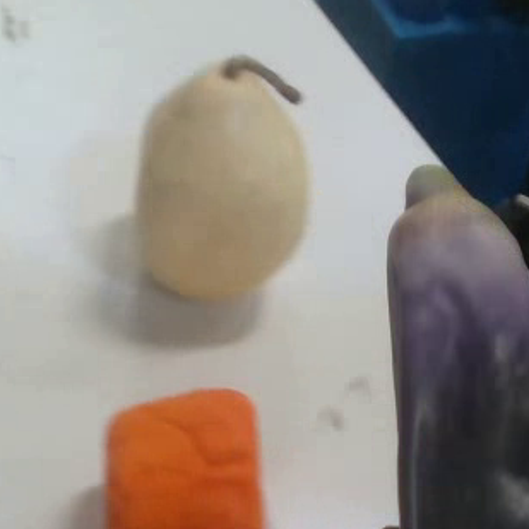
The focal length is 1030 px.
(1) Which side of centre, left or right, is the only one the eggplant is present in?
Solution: right
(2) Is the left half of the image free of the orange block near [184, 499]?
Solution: no
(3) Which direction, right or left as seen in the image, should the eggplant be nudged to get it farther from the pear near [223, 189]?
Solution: right
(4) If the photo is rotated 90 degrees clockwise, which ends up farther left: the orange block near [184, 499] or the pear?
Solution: the orange block
